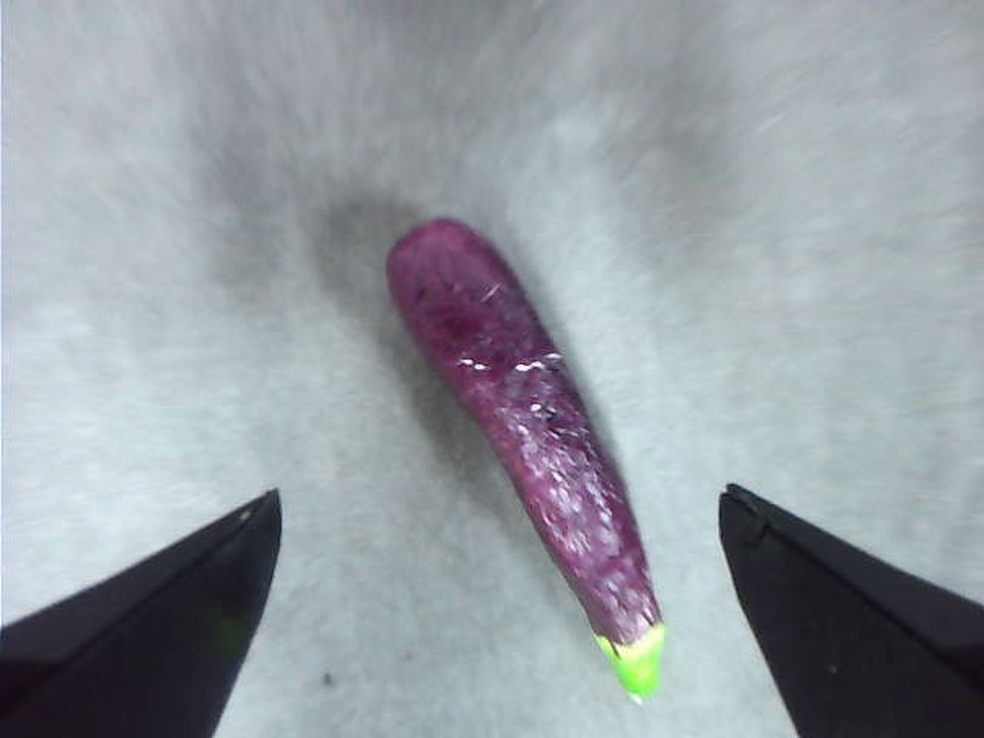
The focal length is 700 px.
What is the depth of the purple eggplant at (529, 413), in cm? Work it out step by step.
True size ≈ 15.5 cm
Opposite edges: (416, 227), (663, 635)
Size in pixels = √((663 - 416)² + (635 - 227)²) = 477 px
Depth = focal length × true size / size in pixels = 700 × 15.5 / 477 = 22.7 cm
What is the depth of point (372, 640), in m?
0.248
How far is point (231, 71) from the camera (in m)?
0.233
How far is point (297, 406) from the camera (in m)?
0.241
